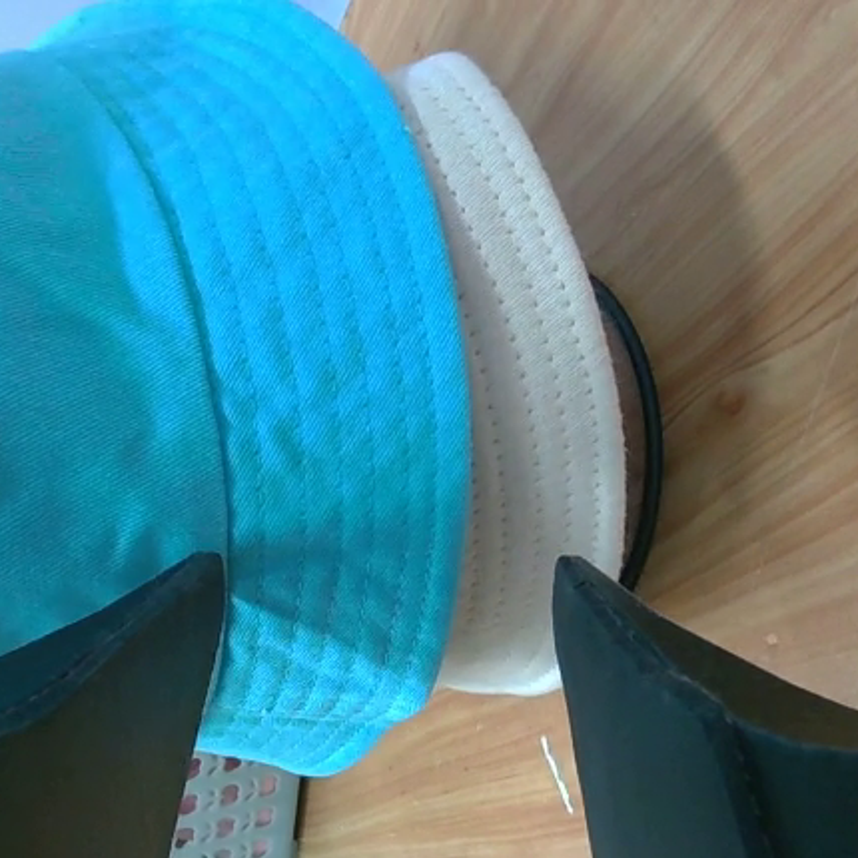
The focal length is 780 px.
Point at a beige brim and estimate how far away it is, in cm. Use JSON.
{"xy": [541, 380], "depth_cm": 15.0}
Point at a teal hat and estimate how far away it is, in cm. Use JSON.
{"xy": [120, 308], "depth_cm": 14.0}
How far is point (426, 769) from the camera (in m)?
0.336
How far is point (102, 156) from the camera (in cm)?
14.7
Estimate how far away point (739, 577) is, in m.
0.194
